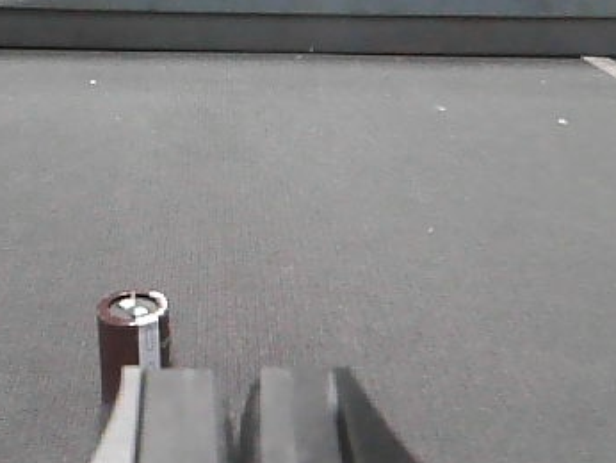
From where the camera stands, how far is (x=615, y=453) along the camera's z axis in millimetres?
360

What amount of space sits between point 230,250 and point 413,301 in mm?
108

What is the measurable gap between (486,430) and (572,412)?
0.135 feet

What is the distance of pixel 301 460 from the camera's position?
9.5 cm

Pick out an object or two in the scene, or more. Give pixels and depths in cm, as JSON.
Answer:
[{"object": "capacitor", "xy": [132, 342], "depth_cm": 34.7}]

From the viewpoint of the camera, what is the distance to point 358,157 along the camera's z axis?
634 millimetres

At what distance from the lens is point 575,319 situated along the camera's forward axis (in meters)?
0.448

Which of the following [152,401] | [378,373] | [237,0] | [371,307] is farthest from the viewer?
[237,0]

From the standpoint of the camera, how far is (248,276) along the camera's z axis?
469 millimetres

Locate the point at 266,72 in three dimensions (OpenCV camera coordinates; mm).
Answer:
(-40, -151, 823)

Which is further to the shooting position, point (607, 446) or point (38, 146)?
point (38, 146)

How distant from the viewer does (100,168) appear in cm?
59.3

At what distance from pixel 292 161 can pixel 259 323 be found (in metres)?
0.216

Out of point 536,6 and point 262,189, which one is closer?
point 262,189

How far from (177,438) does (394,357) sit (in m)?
0.319

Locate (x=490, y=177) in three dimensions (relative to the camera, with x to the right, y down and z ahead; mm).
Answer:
(124, -37, 610)

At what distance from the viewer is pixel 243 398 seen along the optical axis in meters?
0.391

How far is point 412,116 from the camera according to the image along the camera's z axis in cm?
71.9
